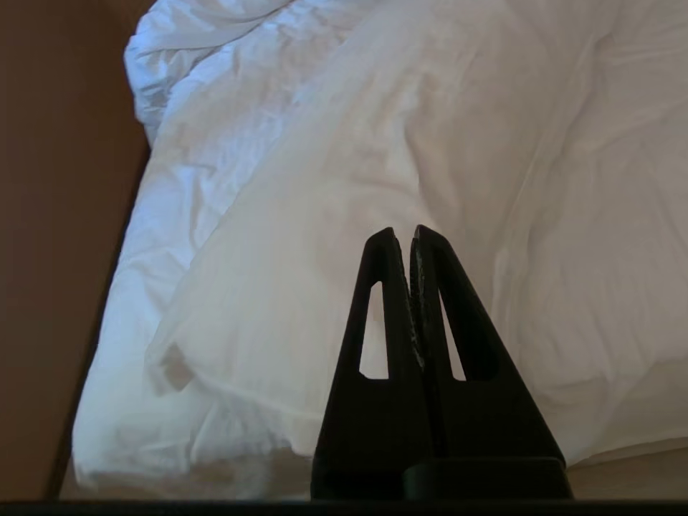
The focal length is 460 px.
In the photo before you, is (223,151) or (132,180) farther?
(132,180)

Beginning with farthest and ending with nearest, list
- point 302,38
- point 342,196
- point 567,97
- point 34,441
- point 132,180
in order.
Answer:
point 132,180 > point 34,441 > point 302,38 > point 567,97 > point 342,196

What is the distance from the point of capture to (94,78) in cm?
219.0

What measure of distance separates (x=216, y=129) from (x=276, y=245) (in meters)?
0.669

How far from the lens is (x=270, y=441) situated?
59.6cm

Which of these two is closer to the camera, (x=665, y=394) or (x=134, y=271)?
(x=665, y=394)

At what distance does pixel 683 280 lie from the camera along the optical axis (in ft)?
1.493

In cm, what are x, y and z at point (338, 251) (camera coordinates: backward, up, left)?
(-41.0, 0.5, 0.5)

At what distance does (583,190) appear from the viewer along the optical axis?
1.832ft

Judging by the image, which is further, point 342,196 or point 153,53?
point 153,53

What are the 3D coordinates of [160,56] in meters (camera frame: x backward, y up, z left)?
(-1.221, 0.521, 0.474)

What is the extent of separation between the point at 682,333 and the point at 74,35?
255.5 centimetres

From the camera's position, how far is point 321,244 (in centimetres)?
42.0

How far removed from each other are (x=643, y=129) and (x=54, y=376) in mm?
1779

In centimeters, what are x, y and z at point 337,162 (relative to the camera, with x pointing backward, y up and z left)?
(-47.0, 9.7, 0.6)

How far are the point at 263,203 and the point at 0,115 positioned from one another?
1.720 metres

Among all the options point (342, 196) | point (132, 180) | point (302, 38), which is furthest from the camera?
point (132, 180)

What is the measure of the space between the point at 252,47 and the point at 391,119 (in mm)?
836

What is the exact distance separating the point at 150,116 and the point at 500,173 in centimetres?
123.0

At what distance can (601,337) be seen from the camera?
0.467 metres

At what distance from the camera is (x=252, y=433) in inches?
23.87

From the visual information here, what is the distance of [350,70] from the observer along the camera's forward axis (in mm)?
564

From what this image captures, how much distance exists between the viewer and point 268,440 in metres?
0.597
